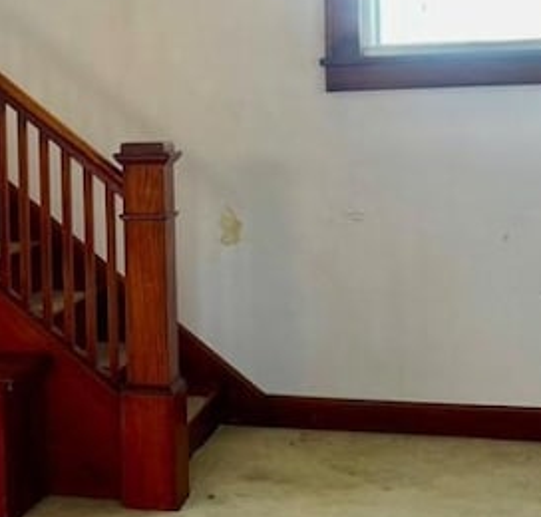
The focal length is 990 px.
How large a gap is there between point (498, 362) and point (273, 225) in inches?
38.6

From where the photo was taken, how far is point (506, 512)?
315 cm

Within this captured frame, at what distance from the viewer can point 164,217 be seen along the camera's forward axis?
3.06 m

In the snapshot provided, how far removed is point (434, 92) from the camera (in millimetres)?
3674

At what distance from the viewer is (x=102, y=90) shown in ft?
13.0

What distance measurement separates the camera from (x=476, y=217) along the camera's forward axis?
373 cm

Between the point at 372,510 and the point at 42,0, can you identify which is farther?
the point at 42,0

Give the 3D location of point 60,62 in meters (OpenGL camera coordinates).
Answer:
(-0.86, 0.80, -3.97)

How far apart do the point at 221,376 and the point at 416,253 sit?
36.0 inches

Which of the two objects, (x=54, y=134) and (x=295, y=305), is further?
(x=295, y=305)

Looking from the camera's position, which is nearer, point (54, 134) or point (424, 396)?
point (54, 134)

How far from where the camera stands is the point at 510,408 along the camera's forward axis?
3808mm

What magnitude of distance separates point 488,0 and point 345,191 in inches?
35.1

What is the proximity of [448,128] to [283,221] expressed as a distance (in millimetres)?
729

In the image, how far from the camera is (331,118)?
3787mm

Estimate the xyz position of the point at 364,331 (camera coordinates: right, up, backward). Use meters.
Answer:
(0.36, -0.27, -3.88)

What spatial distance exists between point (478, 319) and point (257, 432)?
0.95 meters

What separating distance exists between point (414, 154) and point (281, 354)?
3.10ft

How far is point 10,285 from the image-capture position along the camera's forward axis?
3.27 m

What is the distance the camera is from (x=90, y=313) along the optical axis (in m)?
3.24

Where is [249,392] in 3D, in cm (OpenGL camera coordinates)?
(-9, -52, -399)
